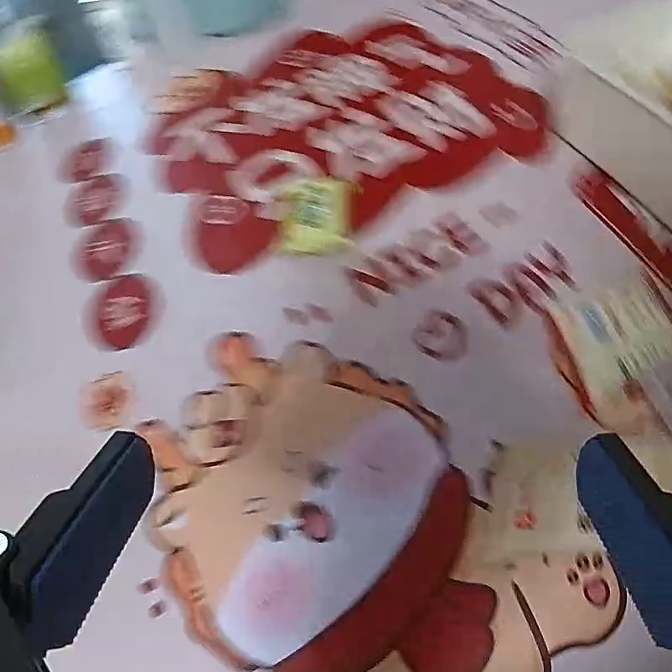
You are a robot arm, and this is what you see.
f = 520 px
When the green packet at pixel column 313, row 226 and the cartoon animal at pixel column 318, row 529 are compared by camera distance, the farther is the green packet.
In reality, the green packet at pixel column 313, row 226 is 44 mm wide.
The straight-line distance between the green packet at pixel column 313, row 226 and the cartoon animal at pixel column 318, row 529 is 189 mm.
